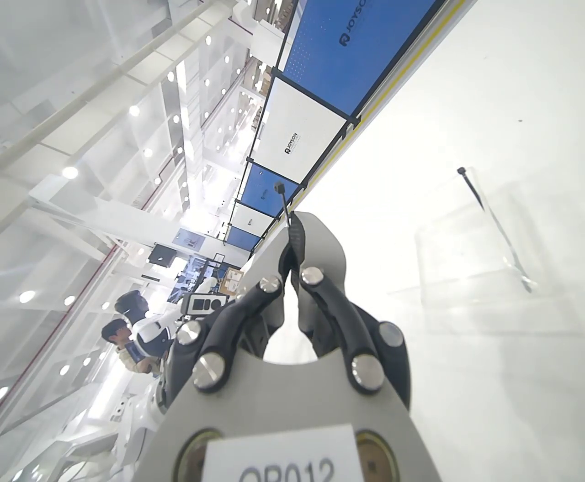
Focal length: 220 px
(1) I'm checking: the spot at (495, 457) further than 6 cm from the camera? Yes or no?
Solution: yes
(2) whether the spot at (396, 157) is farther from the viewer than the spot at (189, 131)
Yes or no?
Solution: no
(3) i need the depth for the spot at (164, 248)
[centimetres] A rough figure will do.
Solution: about 490 cm
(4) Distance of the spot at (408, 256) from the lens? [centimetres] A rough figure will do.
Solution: about 24 cm
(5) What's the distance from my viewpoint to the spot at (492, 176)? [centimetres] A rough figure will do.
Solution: about 19 cm
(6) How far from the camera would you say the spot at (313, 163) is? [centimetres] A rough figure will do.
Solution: about 295 cm
